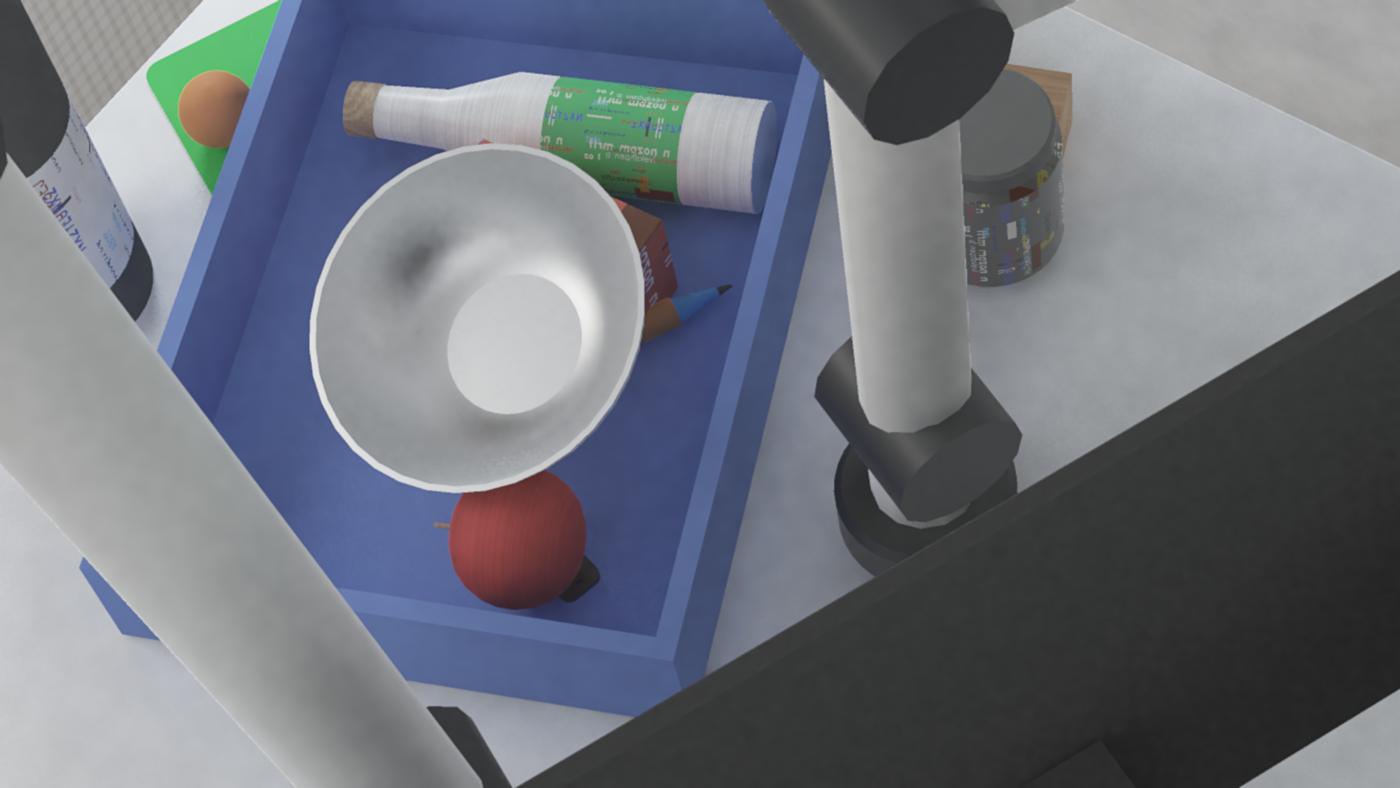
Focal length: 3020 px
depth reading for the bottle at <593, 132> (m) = 1.59
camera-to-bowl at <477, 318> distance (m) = 1.53
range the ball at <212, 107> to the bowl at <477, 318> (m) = 0.23
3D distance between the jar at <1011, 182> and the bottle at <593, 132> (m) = 0.23
